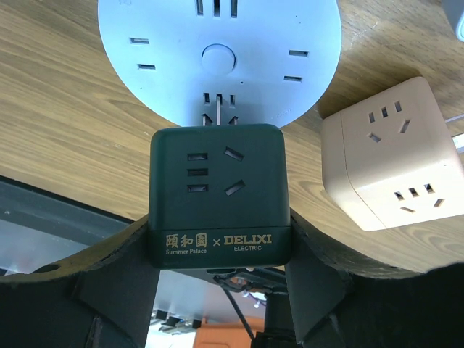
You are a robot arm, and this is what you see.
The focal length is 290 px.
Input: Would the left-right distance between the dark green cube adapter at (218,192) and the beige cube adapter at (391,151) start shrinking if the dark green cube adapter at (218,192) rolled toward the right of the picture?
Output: Yes
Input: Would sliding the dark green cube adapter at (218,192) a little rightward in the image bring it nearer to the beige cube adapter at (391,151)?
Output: Yes
